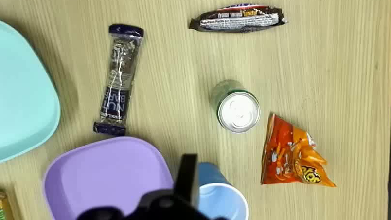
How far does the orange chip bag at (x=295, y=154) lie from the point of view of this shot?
~525 mm

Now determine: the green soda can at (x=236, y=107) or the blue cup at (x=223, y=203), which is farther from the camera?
the blue cup

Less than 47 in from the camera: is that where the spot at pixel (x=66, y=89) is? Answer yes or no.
yes

